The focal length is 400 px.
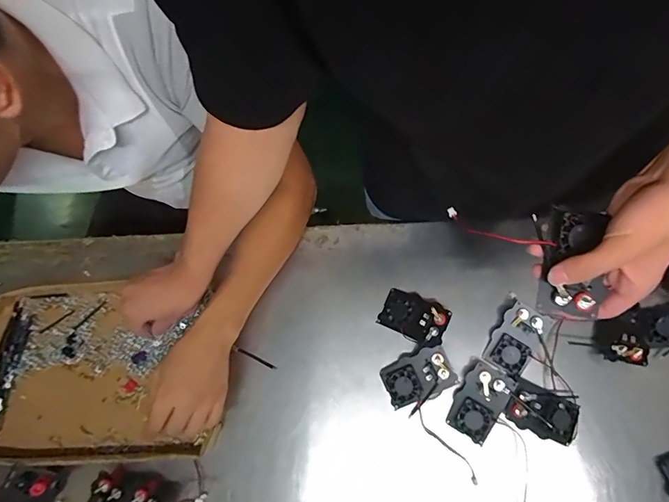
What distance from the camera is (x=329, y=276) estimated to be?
586 millimetres

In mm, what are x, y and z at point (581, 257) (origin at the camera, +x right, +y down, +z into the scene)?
(196, 5, 302)

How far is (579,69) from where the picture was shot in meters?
0.304

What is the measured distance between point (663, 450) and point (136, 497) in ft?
2.117

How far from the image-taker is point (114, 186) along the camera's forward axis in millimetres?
595

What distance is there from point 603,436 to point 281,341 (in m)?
0.430

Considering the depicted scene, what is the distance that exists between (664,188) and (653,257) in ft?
0.173

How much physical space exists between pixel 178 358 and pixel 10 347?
282 millimetres

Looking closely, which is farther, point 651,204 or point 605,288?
point 605,288

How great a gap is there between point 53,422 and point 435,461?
50.6cm

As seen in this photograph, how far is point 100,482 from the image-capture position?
52.2 centimetres

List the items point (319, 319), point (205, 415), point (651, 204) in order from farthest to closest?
point (319, 319) > point (205, 415) > point (651, 204)

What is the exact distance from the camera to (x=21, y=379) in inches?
23.40

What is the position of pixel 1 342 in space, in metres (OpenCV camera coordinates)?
(-0.456, 0.126, 0.609)

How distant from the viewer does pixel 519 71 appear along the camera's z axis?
325 mm

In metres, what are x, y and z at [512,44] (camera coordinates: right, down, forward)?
(0.147, -0.171, 0.321)

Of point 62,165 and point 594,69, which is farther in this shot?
point 62,165

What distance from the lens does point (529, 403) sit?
47.5 centimetres

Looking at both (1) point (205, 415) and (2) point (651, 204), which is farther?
(1) point (205, 415)

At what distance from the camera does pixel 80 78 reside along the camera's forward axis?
1.429 feet

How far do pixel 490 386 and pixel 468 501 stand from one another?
0.463 feet

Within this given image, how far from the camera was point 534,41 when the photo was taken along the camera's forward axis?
314 mm

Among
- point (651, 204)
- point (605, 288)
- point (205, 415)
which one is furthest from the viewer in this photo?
point (205, 415)
